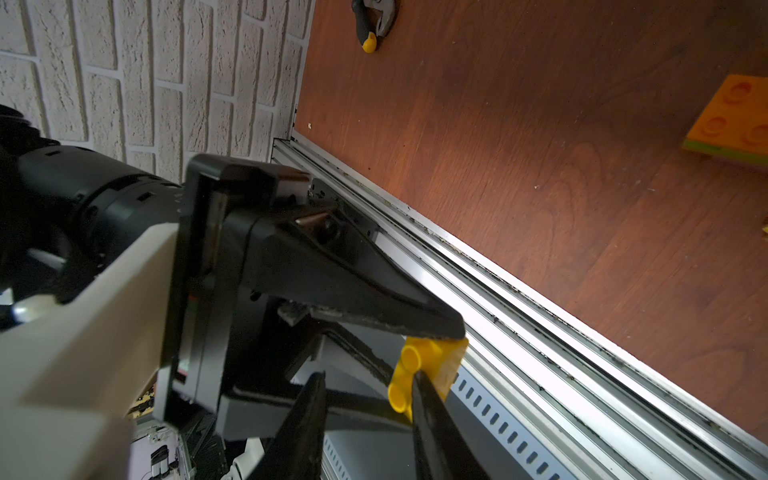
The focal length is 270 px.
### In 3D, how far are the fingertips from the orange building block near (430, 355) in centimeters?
2.3 cm

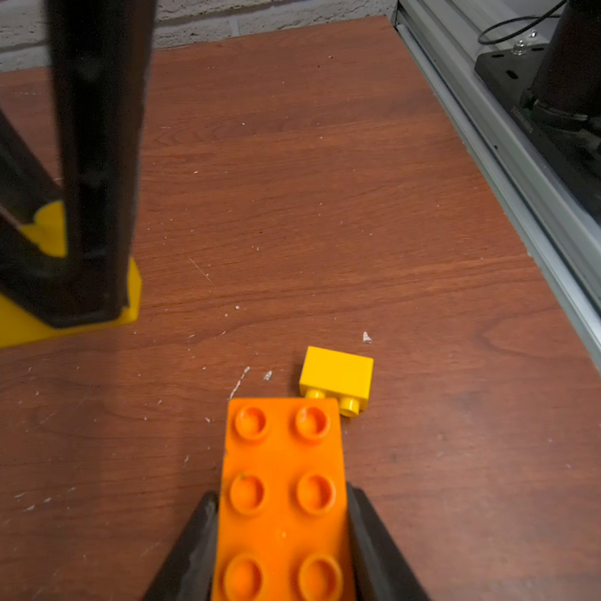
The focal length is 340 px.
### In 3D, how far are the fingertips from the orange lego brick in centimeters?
1.1 cm

